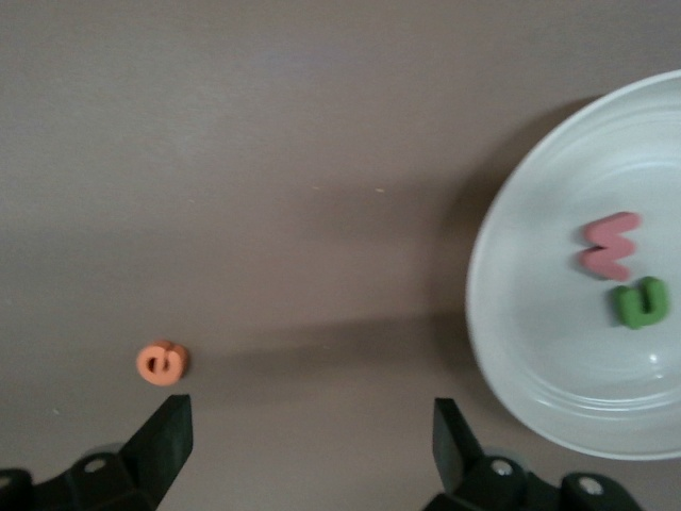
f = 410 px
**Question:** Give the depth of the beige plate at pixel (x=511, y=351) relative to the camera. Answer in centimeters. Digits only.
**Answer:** 22.4

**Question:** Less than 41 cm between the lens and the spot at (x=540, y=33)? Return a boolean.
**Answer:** true

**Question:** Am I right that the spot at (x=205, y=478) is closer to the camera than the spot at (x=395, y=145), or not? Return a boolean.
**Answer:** false

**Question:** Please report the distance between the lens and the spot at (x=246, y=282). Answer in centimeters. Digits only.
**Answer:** 23.0

